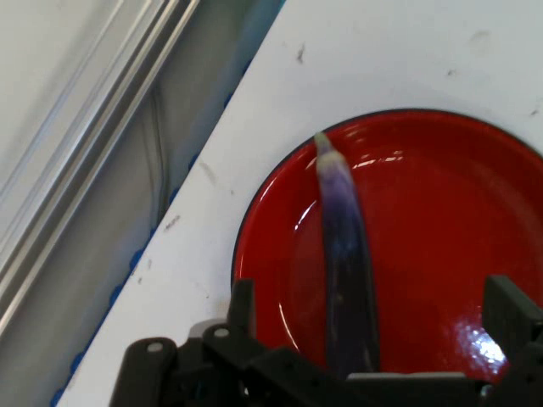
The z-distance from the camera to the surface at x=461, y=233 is 0.37 meters.
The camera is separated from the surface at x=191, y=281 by 0.42 meters.
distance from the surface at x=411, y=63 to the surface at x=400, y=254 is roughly 0.16 meters
